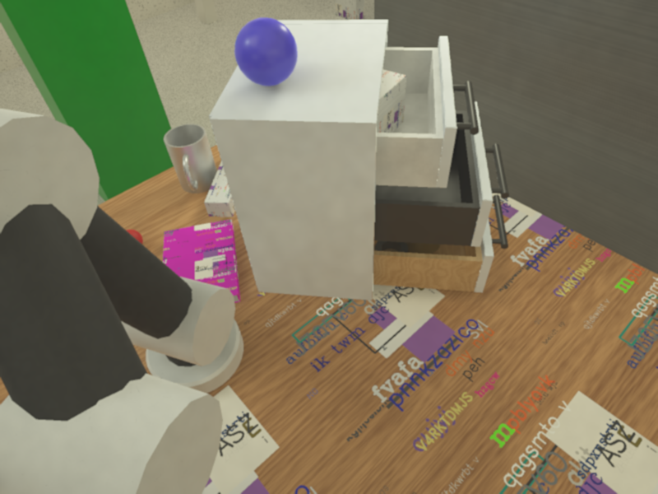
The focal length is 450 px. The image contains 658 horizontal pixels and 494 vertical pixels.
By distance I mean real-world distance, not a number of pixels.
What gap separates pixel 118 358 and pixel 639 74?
891 mm

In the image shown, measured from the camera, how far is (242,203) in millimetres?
587

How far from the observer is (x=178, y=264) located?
0.75 m

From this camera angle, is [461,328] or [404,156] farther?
[461,328]

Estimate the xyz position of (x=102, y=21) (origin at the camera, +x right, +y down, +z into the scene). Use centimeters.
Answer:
(-83.6, -83.0, 167.7)

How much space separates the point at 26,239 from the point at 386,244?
54.0cm

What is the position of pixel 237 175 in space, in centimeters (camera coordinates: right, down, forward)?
(-11.2, -8.7, 55.3)

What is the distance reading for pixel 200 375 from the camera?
0.59 metres

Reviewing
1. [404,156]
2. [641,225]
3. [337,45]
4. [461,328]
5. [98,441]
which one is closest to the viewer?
[98,441]

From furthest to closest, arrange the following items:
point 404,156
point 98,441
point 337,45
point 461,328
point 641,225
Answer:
point 641,225 → point 461,328 → point 337,45 → point 404,156 → point 98,441

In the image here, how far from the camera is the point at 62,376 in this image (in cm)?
27.2

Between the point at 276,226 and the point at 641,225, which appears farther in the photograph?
the point at 641,225

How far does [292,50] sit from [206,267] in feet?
1.25

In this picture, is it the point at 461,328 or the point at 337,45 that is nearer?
the point at 337,45

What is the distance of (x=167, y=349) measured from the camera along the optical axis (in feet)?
1.79

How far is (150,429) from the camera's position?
262 mm

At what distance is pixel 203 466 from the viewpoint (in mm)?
320

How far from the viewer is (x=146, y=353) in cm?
62.4

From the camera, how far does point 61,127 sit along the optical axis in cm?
30.2

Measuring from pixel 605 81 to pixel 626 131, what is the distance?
0.10 metres

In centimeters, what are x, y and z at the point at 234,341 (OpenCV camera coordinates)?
(-13.0, 13.0, 62.7)

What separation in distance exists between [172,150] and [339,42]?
386mm

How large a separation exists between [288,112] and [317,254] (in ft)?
0.71
